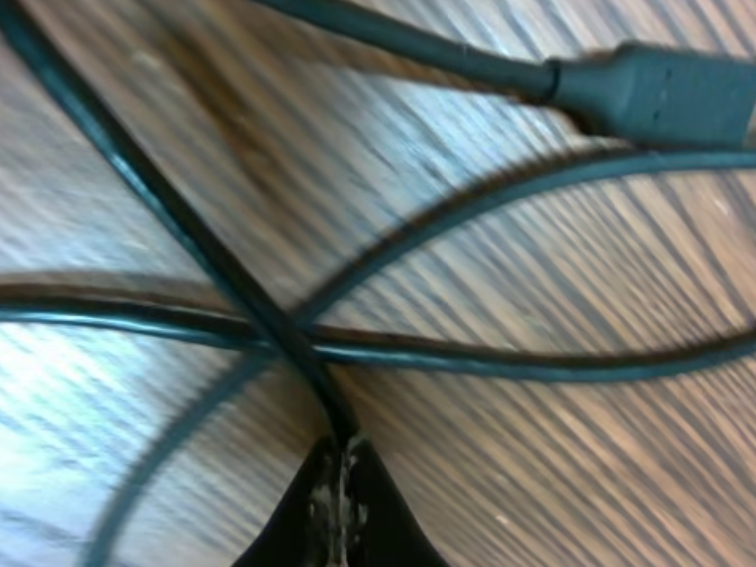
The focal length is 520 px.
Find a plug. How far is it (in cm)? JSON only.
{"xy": [651, 96], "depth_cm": 8.7}
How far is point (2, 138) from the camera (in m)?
0.081
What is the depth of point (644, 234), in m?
0.096
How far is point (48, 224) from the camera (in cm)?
8.5
